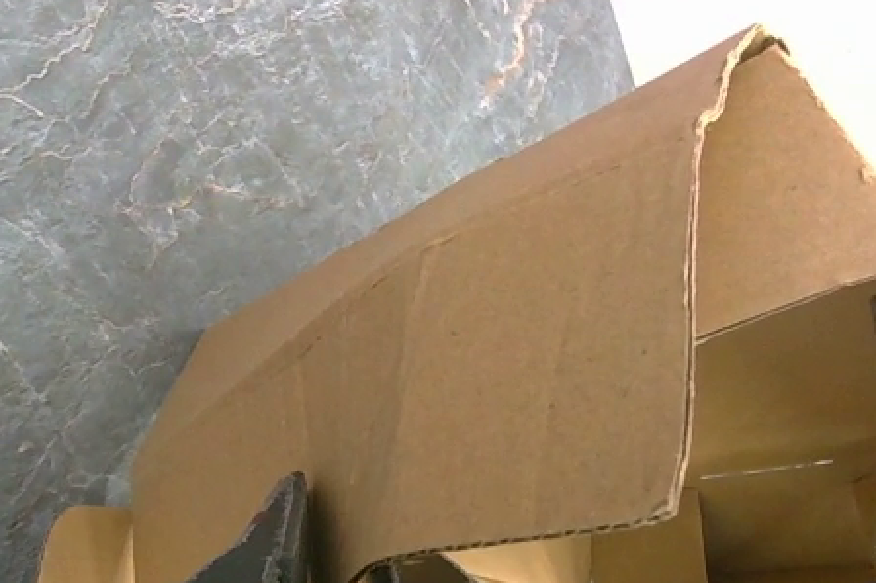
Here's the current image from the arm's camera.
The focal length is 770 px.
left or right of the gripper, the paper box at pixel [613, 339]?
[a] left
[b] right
b
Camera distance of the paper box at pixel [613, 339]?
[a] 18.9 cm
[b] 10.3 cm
b
